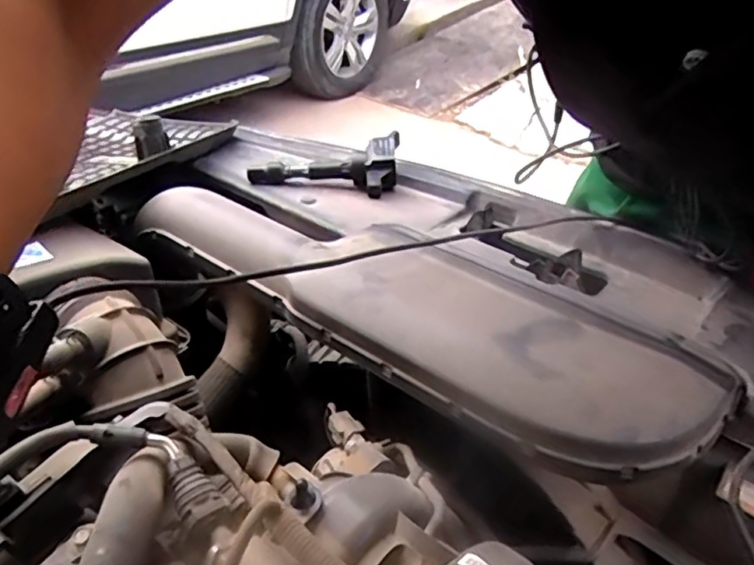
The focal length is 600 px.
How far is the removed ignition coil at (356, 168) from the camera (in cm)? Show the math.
Edges: (248, 181), (399, 142)
Actual size ≈ 17.9 cm
Size in the image = √((399 - 248)² + (181 - 142)²) = 156 px
Distance = focal length · actual size / size in the image = 600 · 17.9 / 156 = 68.8 cm
